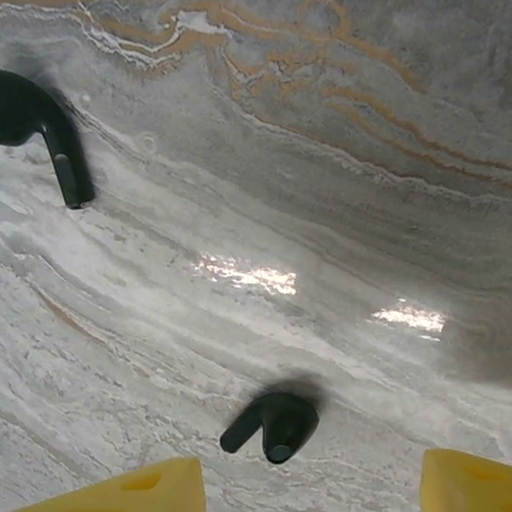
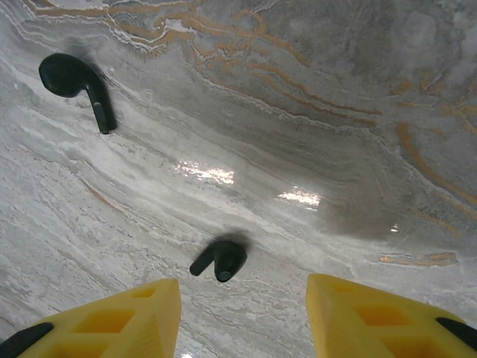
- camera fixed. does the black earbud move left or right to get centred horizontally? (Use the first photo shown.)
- Right.
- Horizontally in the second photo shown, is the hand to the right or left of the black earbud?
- Right.
